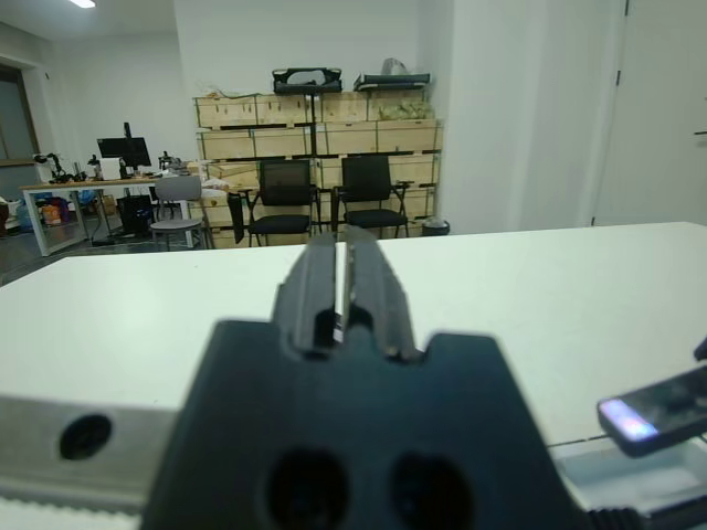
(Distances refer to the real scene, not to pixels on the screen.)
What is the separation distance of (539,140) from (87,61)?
463.2cm

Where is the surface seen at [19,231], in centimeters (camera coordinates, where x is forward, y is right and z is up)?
(341.4, -335.6, 37.7)

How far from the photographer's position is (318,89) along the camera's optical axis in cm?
254.4

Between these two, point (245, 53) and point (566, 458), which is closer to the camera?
point (566, 458)

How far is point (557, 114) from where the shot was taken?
2.24 m

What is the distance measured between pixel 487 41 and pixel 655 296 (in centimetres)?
241.4

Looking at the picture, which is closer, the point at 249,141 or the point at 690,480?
the point at 690,480

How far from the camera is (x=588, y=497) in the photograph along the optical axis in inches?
7.20

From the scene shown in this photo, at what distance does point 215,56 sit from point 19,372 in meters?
3.21

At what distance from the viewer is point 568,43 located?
2.09m

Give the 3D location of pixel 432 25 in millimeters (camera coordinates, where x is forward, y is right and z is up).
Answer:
(2469, 750, 1835)

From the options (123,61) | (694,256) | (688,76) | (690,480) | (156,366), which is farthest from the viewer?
(123,61)

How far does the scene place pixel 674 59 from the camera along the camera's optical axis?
1.59 m

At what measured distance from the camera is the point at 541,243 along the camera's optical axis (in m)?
0.66

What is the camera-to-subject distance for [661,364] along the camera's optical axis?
0.29 m

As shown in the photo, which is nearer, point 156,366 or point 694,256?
point 156,366

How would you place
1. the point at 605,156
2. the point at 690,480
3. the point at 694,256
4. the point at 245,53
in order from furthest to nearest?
1. the point at 245,53
2. the point at 605,156
3. the point at 694,256
4. the point at 690,480

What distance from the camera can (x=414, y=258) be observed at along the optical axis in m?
0.58

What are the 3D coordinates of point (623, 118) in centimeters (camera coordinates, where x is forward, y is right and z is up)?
(198.1, 179.8, 91.9)

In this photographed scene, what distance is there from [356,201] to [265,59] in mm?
1513

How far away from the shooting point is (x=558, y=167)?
236.1 cm

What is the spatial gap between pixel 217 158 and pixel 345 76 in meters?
1.33

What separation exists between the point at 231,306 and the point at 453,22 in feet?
8.46
